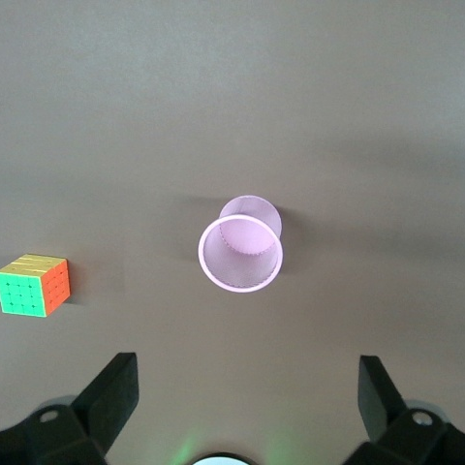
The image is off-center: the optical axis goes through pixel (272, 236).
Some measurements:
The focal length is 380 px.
Assuming camera axes x right, y down, z forward, what's the position vector of the pink cup with respect to the gripper fingertips, in centimetres?
Answer:
(-2.9, -3.9, 32.8)
